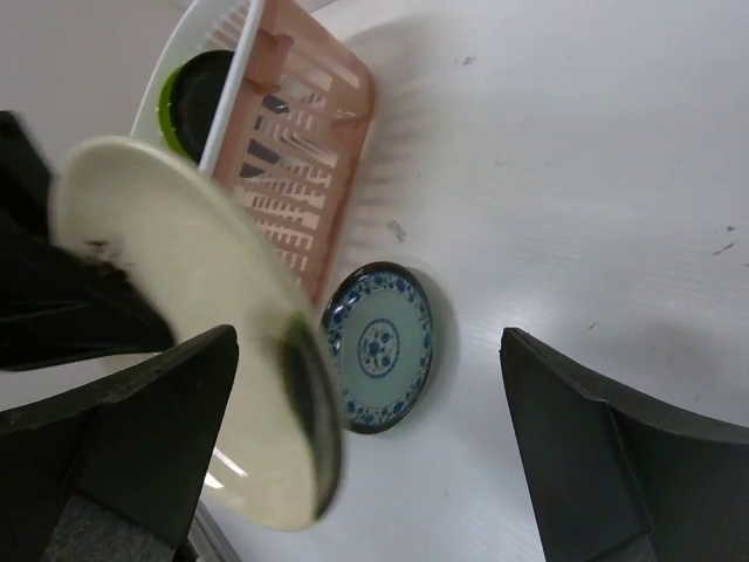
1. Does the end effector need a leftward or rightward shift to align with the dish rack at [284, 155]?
Left, as far as I can tell.
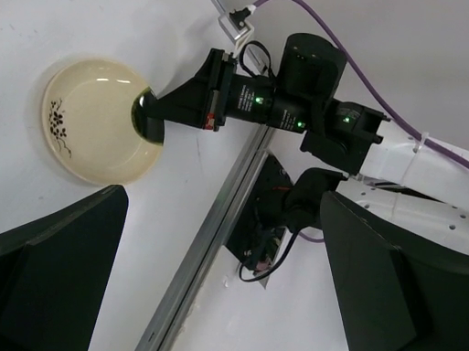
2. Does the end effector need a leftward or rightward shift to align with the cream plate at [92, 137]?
Left, as far as I can tell.
